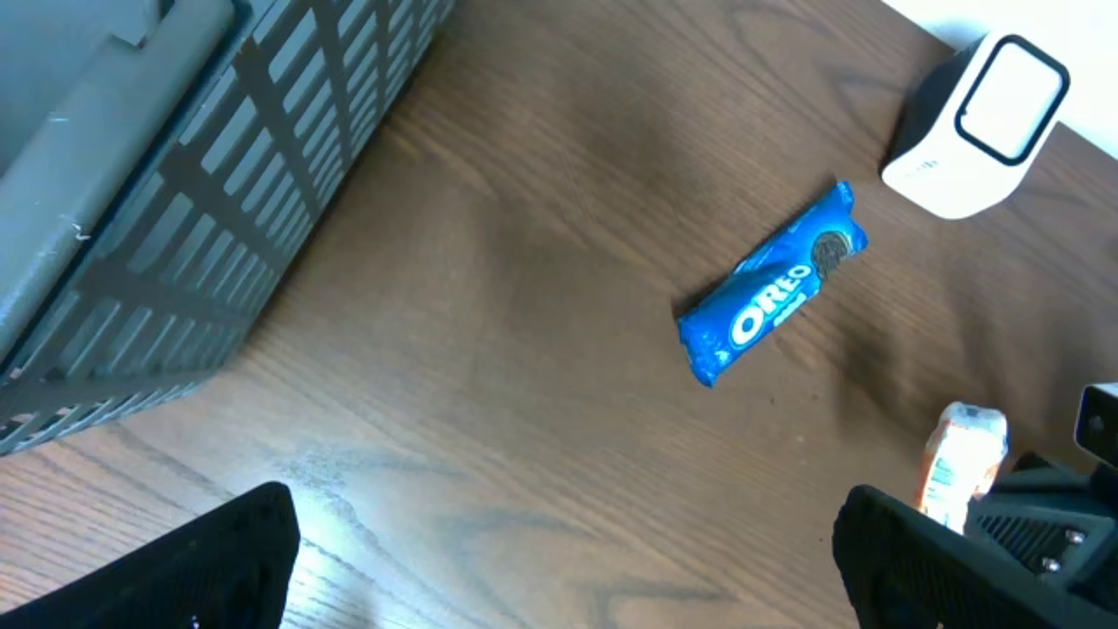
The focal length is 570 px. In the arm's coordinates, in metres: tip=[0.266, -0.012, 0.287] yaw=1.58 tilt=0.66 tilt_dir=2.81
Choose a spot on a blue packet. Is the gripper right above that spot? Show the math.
Blue packet: pixel (778, 278)
Going straight down, the gripper lands at: (448, 432)
Error right in the picture ≈ 0.228 m
Error up in the picture ≈ 0.111 m
Picture right, in the arm's axes = (cos(yaw), sin(yaw)) = (cos(1.58), sin(1.58)) = (-0.009, 1.000)
Picture up, in the arm's axes = (-sin(yaw), cos(yaw)) = (-1.000, -0.009)
Move = error right × picture right + error up × picture up = 0.228 × (-0.009, 1.000) + 0.111 × (-1.000, -0.009) = (-0.113, 0.227) m
New position = tip + move = (0.266, -0.012) + (-0.113, 0.227) = (0.153, 0.215) m
Distance to move = √((-0.113)² + 0.227²) = 0.254 m
Lined up (within 0.02 m)? 0.254 ≥ 0.02, so no
